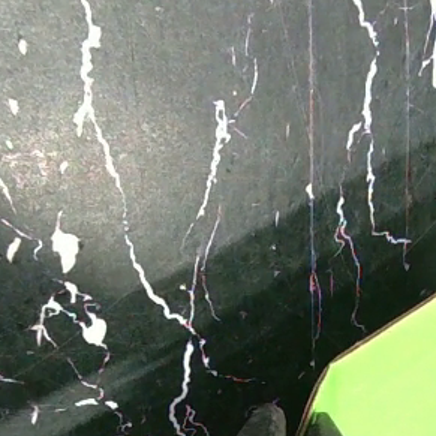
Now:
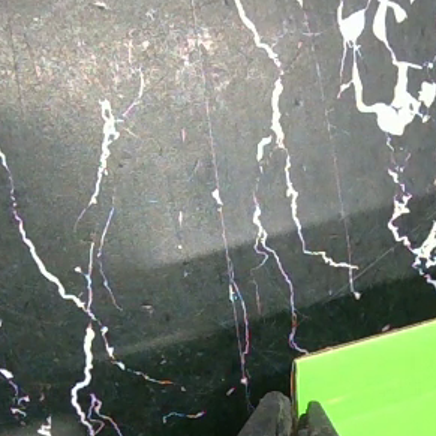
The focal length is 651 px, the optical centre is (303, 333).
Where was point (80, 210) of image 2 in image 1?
[188, 224]
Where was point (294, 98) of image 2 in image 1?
[384, 79]
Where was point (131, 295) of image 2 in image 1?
[228, 304]
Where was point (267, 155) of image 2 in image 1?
[355, 141]
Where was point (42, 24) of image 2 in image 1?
[164, 14]
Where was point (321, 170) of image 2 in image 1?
[396, 151]
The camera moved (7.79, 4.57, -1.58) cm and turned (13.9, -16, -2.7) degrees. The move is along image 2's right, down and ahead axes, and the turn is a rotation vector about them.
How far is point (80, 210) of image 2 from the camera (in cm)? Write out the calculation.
In image 1: (188, 224)
Lens distortion: small
With the camera's turn undone = (188, 224) rotated by (-13.9, 16, 2.7) degrees = (374, 383)
Parallax in x = 374 - 80 = 294 px
Pixels from centre = 374 - 303 = 71 px
Depth = (focal length * move right - pixels from centre * move ahead) / parallax = (651 * 7.79 - 71 * (-1.58)) / 294 = (5071.29 - (-112.18)) / 294 = 5183.47 / 294 = 17.6 cm
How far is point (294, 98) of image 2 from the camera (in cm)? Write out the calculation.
In image 1: (384, 79)
Lens distortion: small
With the camera's turn undone = (384, 79) rotated by (-13.9, 16, 2.7) degrees = (578, 245)
Parallax in x = 578 - 294 = 284 px
Pixels from centre = 578 - 303 = 275 px
Depth = (focal length * move right - pixels from centre * move ahead) / parallax = (651 * 7.79 - 275 * (-1.58)) / 284 = (5071.29 - (-434.5)) / 284 = 5505.79 / 284 = 19.4 cm
